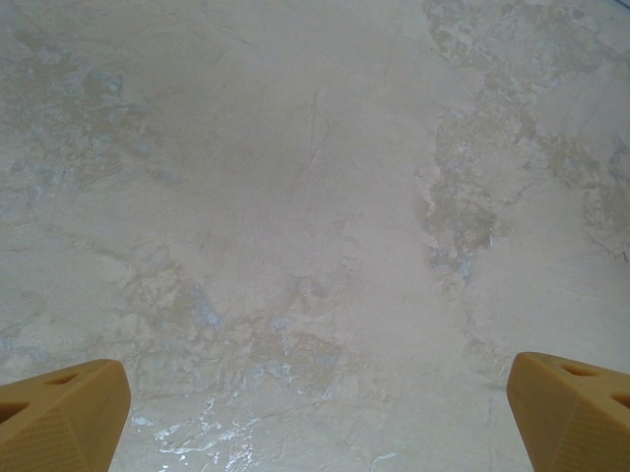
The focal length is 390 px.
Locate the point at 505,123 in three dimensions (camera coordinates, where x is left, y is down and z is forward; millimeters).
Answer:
(-200, -113, 392)

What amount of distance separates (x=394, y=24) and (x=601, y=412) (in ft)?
1.255

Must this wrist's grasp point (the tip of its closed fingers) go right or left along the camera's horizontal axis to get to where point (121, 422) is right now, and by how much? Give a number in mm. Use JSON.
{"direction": "left", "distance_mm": 47}

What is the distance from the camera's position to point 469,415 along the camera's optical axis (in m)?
0.320

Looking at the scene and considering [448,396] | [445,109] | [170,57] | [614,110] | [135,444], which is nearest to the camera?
[135,444]

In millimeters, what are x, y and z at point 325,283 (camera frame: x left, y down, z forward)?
(-11, 39, 299)

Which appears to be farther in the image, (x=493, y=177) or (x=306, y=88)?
(x=493, y=177)

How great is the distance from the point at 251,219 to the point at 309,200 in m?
0.050

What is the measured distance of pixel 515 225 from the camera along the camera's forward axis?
14.63 inches

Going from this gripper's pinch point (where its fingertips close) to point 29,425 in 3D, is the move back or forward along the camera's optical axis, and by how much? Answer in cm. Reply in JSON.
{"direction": "back", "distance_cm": 3.0}

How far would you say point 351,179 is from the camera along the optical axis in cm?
32.3

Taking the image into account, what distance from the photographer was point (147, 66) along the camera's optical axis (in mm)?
284

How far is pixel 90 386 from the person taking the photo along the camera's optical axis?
0.263 ft

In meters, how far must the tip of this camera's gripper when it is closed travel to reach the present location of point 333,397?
0.212

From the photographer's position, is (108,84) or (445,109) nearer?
(108,84)

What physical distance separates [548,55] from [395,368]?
0.392 meters

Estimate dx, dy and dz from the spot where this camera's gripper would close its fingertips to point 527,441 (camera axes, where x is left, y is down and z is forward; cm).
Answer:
(-5.0, 1.4, -0.5)

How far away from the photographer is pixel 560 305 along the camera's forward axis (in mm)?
373

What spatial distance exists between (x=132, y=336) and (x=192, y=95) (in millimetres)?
180

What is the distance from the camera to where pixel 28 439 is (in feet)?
0.209

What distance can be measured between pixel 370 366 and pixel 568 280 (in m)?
0.235

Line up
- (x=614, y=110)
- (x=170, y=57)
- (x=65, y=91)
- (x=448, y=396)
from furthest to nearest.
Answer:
(x=614, y=110), (x=448, y=396), (x=170, y=57), (x=65, y=91)

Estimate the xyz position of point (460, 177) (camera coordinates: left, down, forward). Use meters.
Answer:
(-0.140, -0.053, 0.360)

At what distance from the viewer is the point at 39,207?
0.806ft

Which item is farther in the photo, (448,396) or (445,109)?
(445,109)

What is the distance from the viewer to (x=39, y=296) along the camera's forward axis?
0.238 metres

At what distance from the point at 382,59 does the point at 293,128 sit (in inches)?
4.65
